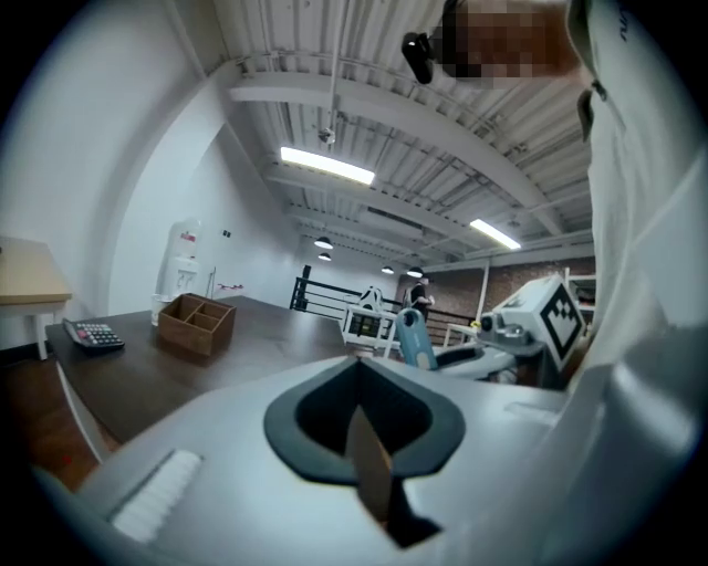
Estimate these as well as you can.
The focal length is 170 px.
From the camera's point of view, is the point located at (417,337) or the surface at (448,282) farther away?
The surface at (448,282).
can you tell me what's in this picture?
a fisheye view from a gripper shows a dark table with a calculator and a wooden organizer box, a person at the right edge, and a big white room with robot equipment and another person in the background.
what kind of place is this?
it's a large indoor workspace with white walls, a beamed ceiling and a brick wall at the back.
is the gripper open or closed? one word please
closed
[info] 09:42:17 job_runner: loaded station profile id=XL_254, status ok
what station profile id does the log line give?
the station profile id is XL_254.
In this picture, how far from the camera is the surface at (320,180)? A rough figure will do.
2.9 m.
